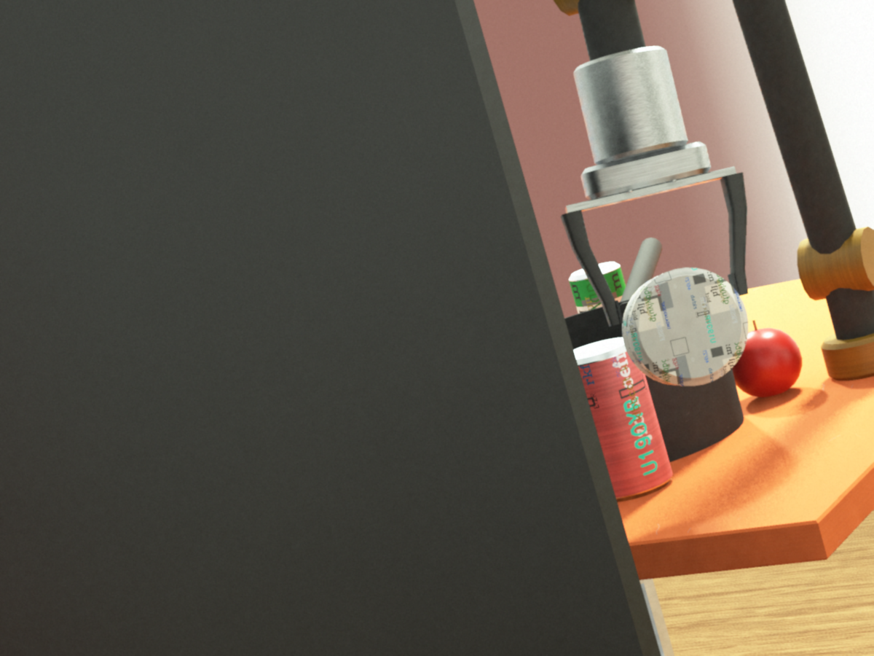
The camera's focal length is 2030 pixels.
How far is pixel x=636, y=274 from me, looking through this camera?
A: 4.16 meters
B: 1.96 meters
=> B
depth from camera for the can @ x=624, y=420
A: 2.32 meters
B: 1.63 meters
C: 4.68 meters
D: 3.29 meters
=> B
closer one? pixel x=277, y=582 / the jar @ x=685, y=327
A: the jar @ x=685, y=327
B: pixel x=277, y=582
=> B
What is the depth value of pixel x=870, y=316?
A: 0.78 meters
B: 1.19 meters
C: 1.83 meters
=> C
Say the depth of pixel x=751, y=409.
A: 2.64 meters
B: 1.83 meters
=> B
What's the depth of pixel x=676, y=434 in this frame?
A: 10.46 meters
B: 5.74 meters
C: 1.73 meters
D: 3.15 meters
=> C
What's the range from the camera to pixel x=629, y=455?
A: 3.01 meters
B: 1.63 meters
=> B
